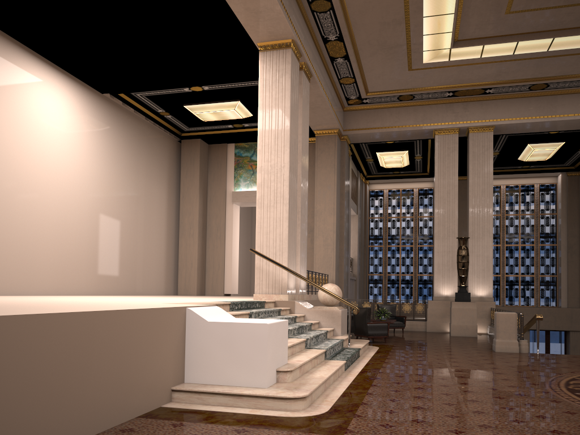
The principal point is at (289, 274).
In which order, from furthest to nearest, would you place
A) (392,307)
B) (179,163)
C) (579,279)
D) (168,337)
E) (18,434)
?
(579,279)
(179,163)
(392,307)
(168,337)
(18,434)

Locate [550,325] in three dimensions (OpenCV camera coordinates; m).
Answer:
(10.68, 2.08, 20.48)

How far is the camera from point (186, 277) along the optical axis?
17029mm

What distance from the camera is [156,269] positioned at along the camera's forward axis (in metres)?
16.1

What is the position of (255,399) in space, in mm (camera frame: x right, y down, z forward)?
(-334, 1217, 4866)

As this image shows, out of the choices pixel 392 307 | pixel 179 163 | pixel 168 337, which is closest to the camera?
pixel 168 337

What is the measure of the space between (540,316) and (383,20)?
7306 millimetres

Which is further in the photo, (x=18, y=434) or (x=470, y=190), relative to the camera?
(x=470, y=190)

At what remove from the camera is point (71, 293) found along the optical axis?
1221 centimetres

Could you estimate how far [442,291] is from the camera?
15536 mm

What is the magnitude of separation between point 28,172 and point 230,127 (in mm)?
7161

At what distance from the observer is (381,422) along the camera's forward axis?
4431 millimetres

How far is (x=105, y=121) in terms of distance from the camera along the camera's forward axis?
44.2 ft

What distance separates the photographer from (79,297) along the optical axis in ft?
31.9

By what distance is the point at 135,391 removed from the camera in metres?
4.44

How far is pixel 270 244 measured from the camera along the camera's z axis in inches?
404

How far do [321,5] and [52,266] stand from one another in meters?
8.34

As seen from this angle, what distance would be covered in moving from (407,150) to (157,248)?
972cm

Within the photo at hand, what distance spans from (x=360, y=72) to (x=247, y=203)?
5.89 meters

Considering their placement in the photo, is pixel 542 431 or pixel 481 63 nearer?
pixel 542 431

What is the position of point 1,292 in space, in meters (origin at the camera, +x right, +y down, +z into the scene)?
(-5.89, 0.36, 10.19)

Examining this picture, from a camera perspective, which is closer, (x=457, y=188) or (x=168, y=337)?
(x=168, y=337)

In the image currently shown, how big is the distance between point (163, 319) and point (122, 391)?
0.88 metres
